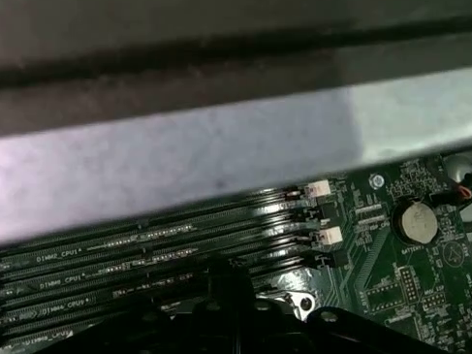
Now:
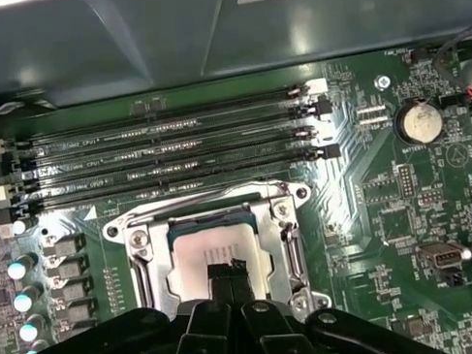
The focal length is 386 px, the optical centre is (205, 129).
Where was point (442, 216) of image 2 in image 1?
[448, 322]
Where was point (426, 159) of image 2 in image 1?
[425, 260]
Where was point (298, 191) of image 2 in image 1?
[303, 302]
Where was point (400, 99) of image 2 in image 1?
[394, 197]
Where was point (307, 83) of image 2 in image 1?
[309, 185]
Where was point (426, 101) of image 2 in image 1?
[421, 200]
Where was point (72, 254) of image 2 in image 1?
out of view
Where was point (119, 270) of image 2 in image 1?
out of view
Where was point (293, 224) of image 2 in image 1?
hidden
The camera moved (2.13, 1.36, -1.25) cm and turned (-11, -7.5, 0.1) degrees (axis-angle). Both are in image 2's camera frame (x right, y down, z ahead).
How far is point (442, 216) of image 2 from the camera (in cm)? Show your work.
Same point in image 1: (448, 322)
Lens distortion: small
With the camera's turn undone = (448, 322) rotated by (11, 7.5, -0.1) degrees = (503, 249)
Shift in x = 503 - 442 = 61 px
Pixels from centre = 503 - 205 = 298 px
Depth = (focal length × move right - pixels from centre × move ahead) / shift = (386 × 2.13 - 298 × (-1.25)) / 61 = (822.18 - (-372.5)) / 61 = 1194.68 / 61 = 19.6 cm
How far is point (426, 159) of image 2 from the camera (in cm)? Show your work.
Same point in image 1: (425, 260)
Lens distortion: small
With the camera's turn undone = (425, 260) rotated by (11, 7.5, -0.1) degrees = (485, 189)
Shift in x = 485 - 426 = 59 px
Pixels from centre = 485 - 205 = 280 px
Depth = (focal length × move right - pixels from centre × move ahead) / shift = (386 × 2.13 - 280 × (-1.25)) / 59 = (822.18 - (-350)) / 59 = 1172.18 / 59 = 19.9 cm
